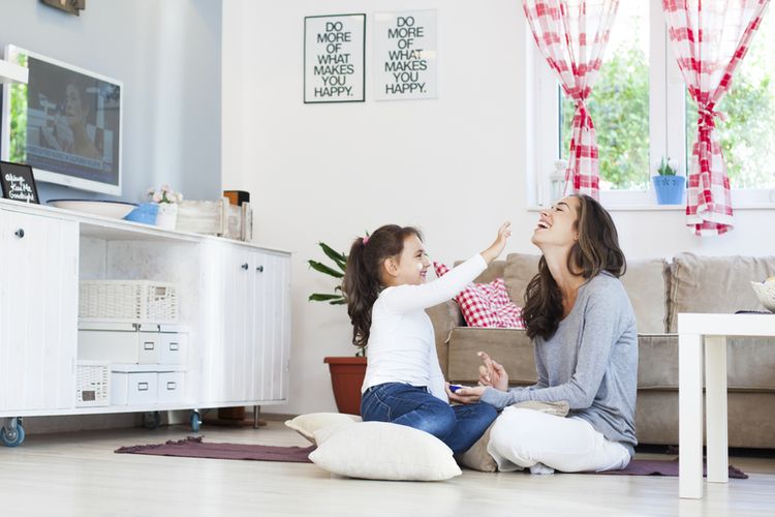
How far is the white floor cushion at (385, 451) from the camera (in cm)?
270.9
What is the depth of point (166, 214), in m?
4.50
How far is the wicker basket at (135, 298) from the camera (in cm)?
421.1
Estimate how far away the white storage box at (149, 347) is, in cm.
419.9
